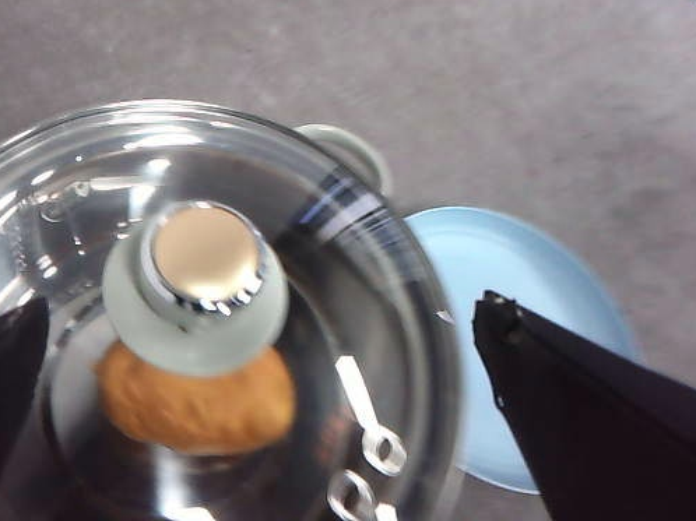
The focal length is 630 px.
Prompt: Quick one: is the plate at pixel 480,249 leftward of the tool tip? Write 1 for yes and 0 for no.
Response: 0

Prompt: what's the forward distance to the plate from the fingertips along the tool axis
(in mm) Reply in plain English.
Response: Around 331mm forward.

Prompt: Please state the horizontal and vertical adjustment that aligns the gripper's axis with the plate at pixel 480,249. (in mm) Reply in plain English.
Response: Move the gripper 167mm right and 147mm down.

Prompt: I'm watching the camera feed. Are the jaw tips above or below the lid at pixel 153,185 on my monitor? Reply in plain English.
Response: The jaw tips appear below the lid at pixel 153,185 in the picture.

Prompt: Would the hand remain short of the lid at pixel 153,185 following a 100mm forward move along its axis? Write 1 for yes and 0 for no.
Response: 1

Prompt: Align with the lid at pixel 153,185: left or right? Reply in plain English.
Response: Left for the lid at pixel 153,185.

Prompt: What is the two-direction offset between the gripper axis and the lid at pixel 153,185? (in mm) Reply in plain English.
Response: The gripper should go 60mm left and 47mm down.

